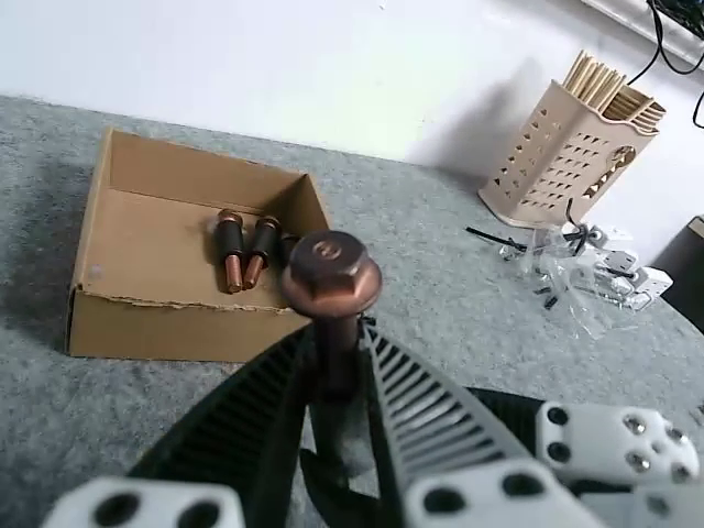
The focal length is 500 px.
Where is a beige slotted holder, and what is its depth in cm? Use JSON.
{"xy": [572, 136], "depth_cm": 50.2}
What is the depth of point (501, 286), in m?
0.456
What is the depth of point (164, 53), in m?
0.430
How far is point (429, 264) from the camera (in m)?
0.436
